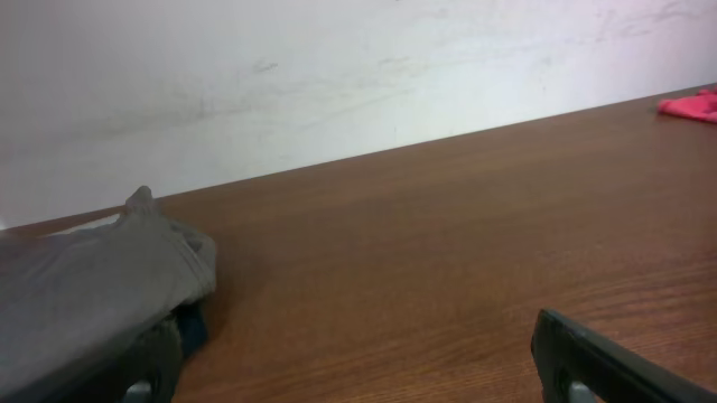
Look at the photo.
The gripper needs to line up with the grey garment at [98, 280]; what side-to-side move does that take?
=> left: 214 millimeters
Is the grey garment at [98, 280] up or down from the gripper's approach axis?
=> down
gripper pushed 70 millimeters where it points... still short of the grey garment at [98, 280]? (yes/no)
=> yes
